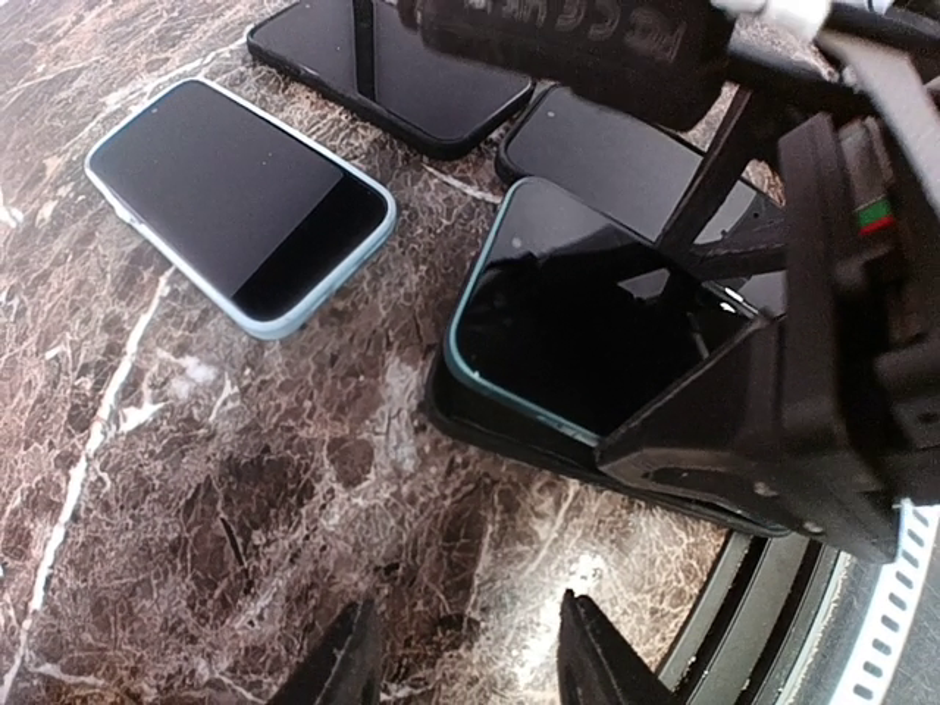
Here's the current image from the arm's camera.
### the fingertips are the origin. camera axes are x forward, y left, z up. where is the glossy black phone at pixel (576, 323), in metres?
(0.047, -0.031, 0.063)

